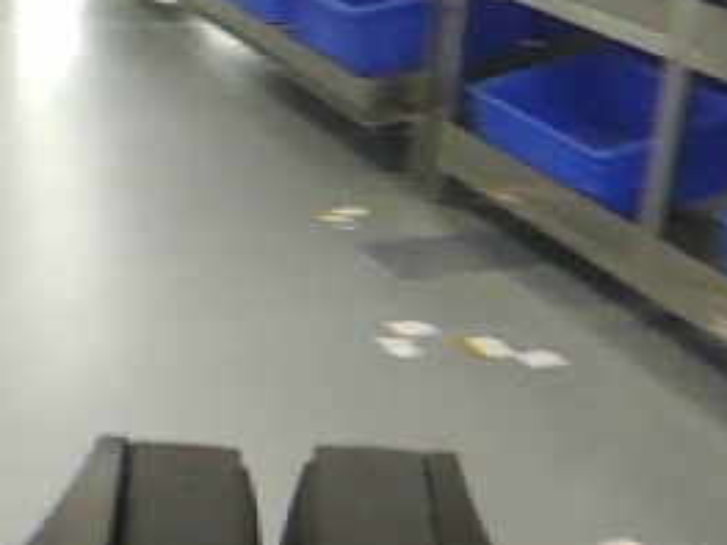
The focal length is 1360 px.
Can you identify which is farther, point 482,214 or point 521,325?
point 482,214

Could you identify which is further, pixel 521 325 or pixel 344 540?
pixel 521 325

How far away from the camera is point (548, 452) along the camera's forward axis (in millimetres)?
1896

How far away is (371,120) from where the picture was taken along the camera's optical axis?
2677 millimetres

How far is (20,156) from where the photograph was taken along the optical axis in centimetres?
266.0

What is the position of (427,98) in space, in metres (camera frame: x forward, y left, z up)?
(2.600, -0.122, 0.334)

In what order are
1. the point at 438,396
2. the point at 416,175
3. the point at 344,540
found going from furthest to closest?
the point at 416,175
the point at 438,396
the point at 344,540

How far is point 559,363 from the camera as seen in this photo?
2.118 meters

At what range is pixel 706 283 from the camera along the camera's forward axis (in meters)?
2.077

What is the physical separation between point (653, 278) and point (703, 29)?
392mm

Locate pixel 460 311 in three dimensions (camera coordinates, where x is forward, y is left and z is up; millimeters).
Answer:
(2249, -159, -63)

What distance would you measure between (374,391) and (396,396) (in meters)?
0.034

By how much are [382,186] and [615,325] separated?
24.82 inches

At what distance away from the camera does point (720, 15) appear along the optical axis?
197.9cm

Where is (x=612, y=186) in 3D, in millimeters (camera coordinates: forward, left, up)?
(2231, -400, 140)

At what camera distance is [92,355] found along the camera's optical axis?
6.502 ft

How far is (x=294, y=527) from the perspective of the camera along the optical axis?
4.61 inches

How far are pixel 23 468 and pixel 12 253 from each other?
629 mm

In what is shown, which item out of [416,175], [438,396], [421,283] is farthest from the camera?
[416,175]

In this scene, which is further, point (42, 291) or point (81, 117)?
point (81, 117)

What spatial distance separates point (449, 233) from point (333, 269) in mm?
291

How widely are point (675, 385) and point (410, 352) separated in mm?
398

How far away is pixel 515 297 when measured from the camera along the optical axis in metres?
2.315
